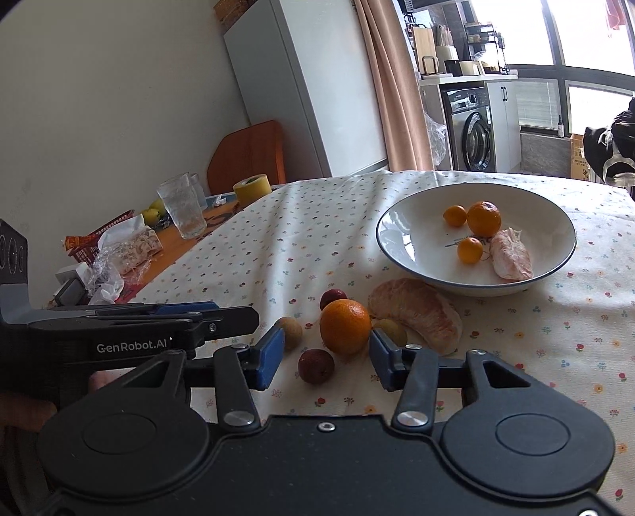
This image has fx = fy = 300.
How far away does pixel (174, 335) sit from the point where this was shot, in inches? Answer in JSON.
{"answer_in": 5.0}

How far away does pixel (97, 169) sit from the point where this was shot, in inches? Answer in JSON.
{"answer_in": 38.5}

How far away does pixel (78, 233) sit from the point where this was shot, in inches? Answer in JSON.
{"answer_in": 38.8}

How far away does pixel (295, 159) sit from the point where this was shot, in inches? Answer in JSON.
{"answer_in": 47.7}

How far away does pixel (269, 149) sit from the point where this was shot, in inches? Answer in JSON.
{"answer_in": 45.5}

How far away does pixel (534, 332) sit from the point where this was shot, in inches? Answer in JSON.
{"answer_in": 7.2}

